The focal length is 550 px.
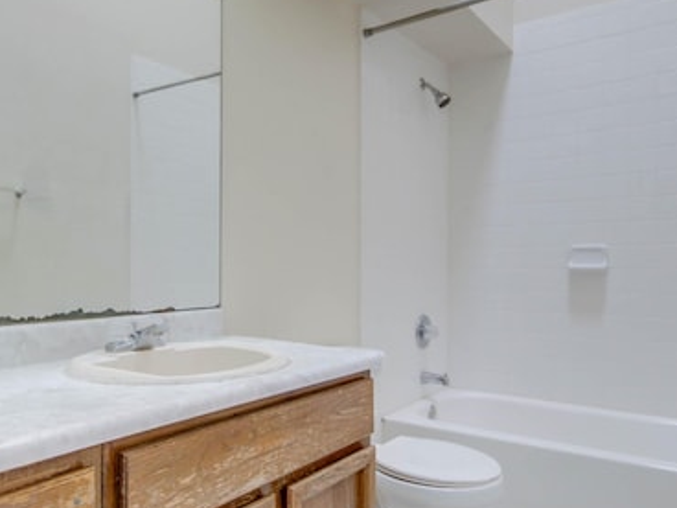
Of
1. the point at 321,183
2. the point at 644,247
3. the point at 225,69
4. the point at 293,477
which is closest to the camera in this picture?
the point at 293,477

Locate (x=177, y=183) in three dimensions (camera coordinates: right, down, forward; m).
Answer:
(-0.46, -0.20, 1.51)

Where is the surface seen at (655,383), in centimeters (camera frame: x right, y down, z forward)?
(141, 58, 261)

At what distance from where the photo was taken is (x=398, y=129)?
8.52 ft

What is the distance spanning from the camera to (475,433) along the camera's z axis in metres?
2.35

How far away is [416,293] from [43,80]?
196 centimetres

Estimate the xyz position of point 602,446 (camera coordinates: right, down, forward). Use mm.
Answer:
(1195, 881, 2642)

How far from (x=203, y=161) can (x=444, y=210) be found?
177cm

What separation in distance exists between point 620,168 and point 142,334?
7.68 feet

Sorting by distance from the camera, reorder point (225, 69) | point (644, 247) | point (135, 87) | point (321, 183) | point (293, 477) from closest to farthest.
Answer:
point (293, 477) < point (135, 87) < point (225, 69) < point (321, 183) < point (644, 247)

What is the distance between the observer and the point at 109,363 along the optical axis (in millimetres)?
1124

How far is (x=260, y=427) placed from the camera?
96 centimetres

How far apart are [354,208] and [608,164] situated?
1303 millimetres

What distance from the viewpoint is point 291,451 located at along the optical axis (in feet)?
3.40

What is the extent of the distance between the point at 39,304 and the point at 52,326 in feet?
0.19

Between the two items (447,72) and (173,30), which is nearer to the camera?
(173,30)

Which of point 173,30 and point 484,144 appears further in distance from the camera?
point 484,144

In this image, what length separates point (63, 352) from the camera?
1.18 metres

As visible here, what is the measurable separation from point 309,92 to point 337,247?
1.94ft

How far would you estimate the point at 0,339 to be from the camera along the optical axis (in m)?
1.06

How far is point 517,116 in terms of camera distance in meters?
2.92

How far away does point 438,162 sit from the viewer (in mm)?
2984

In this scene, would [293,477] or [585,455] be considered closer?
[293,477]
